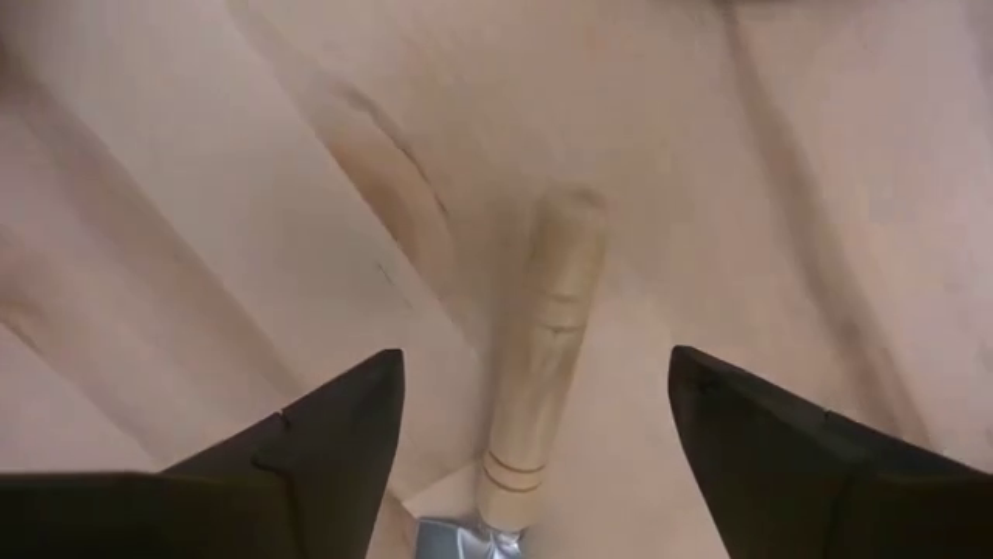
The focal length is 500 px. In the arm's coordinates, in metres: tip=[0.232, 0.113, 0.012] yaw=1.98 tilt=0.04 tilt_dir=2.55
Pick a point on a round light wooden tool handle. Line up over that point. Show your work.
Round light wooden tool handle: pixel (563, 269)
Where the gripper would land: (532, 337)
Error right in the image ≈ 0.007 m
Error up in the image ≈ 0.017 m
Image right, in the arm's axes = (cos(yaw), sin(yaw)) = (cos(1.98), sin(1.98)) = (-0.398, 0.917)
Image up, in the arm's axes = (-sin(yaw), cos(yaw)) = (-0.917, -0.398)
Move = error right × image right + error up × image up = 0.007 × (-0.398, 0.917) + 0.017 × (-0.917, -0.398) = (-0.018, 0.000) m
Target = tip + move = (0.232, 0.113) + (-0.018, 0.000) = (0.214, 0.113) m
Length of the move = √((-0.018)² + 0.000²) = 0.018 m
Lined up before moving (within 0.02 m)? 0.018 < 0.02, so yes
